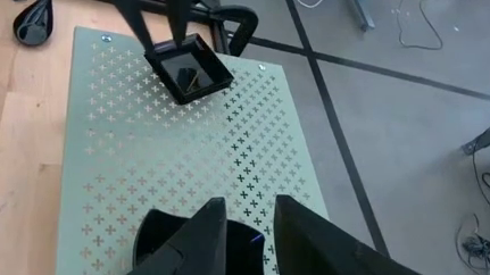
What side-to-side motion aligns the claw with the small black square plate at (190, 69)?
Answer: 3.0 centimetres left
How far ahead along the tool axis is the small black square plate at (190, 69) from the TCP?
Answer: 25.5 centimetres
